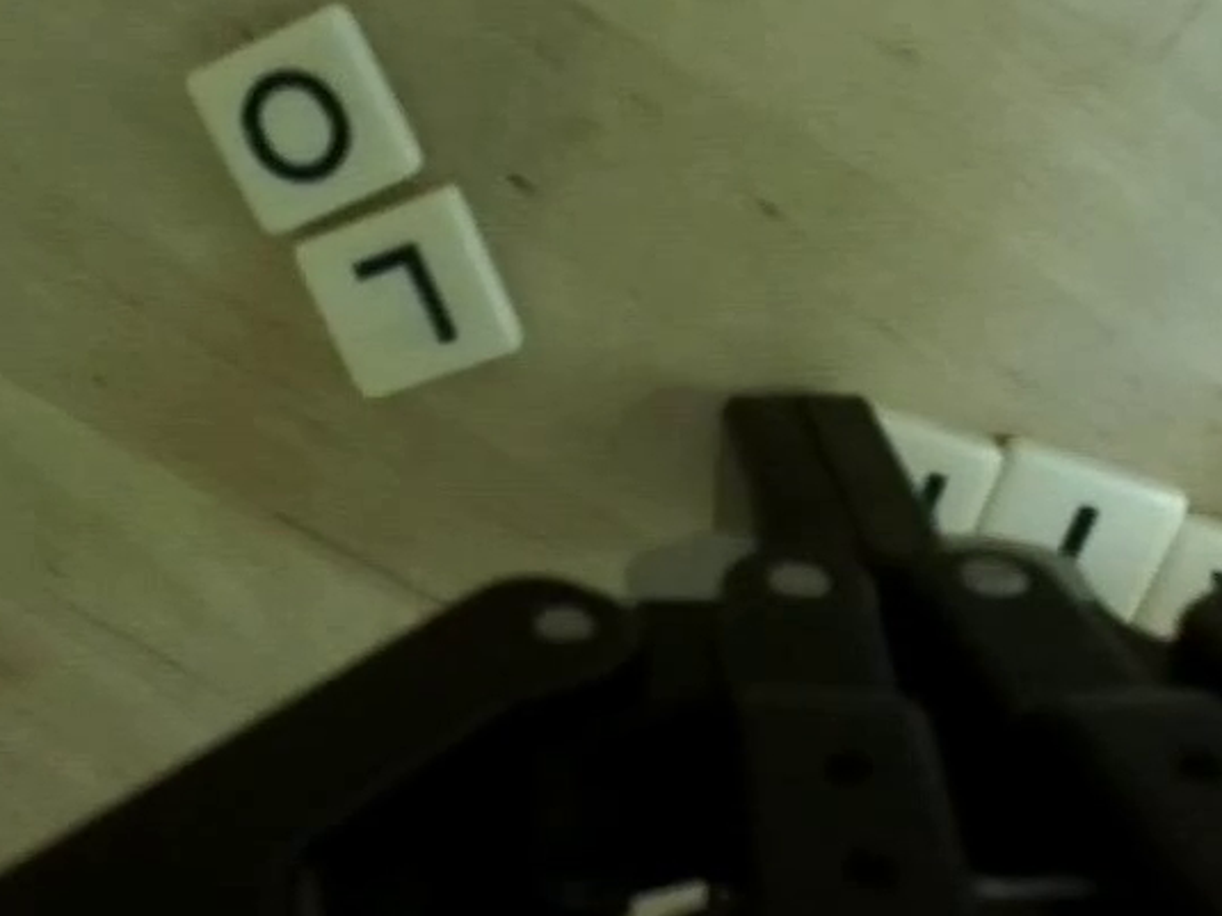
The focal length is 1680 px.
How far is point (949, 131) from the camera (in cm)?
16.3
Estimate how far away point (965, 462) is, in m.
0.173
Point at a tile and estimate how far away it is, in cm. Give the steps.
Location: (295, 101)
Opposite edges: (263, 37), (348, 207)
Apparent size = sqrt((348 - 263)^2 + (207 - 37)^2) = 190 px
True size ≈ 1.9 cm
Depth = focal length * true size / apparent size = 1680 * 1.9 / 190 = 16.8 cm
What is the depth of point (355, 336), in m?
0.176
